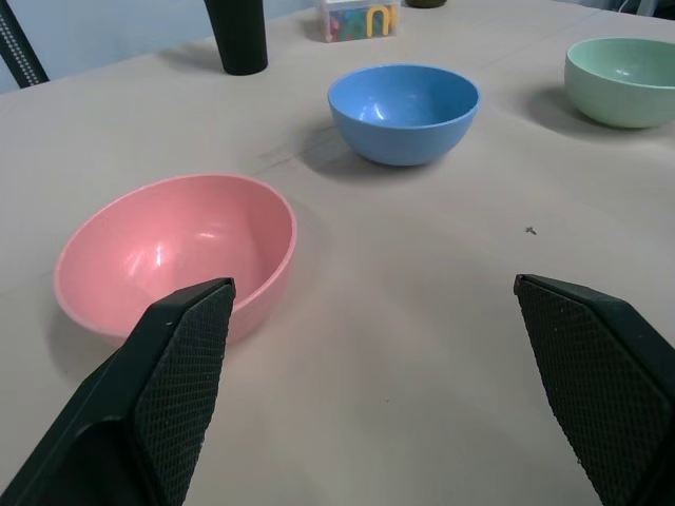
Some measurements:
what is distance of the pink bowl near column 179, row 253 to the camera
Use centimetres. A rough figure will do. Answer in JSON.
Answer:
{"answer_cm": 29}
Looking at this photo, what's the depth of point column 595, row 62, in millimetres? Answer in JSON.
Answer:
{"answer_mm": 440}
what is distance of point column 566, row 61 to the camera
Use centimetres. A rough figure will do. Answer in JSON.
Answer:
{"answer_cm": 40}
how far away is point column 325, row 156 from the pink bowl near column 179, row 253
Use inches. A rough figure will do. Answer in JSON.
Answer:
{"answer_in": 7}
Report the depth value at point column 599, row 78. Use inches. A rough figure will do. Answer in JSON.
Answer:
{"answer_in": 14}
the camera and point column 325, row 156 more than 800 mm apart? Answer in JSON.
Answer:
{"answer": false}
